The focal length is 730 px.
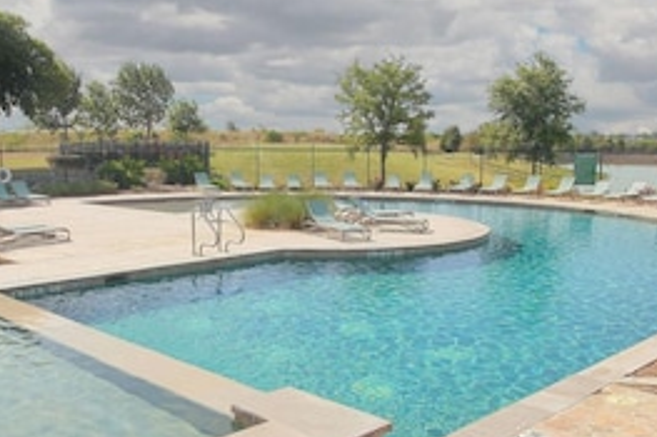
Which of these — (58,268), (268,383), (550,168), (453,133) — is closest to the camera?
(268,383)

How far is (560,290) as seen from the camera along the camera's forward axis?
11.6 m

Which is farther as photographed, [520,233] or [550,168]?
[550,168]

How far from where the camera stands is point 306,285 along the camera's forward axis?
11.4 metres

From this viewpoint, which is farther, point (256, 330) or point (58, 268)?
point (58, 268)

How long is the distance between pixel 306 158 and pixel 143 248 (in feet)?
92.6

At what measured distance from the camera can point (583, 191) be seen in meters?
25.5

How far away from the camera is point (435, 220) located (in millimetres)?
18744

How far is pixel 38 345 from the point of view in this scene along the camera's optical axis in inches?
277

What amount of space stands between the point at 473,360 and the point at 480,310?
2279mm

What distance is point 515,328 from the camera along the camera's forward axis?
9291mm

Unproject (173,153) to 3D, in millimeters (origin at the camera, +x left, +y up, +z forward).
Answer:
(6486, 2588, 30247)

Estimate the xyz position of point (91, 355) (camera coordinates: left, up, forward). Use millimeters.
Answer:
(2177, -1267, 6433)

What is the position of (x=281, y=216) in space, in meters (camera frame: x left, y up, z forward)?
(1.06, 0.00, 15.77)

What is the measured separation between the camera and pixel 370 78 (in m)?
28.4

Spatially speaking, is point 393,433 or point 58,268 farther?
point 58,268

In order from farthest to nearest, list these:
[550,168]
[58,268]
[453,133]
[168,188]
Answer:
[453,133], [550,168], [168,188], [58,268]

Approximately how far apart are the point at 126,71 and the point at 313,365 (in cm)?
7515

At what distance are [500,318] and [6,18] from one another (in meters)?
26.7

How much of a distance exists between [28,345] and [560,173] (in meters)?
29.1

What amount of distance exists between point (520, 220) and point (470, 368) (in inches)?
546

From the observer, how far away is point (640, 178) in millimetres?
32476

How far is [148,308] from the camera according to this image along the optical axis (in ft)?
31.7
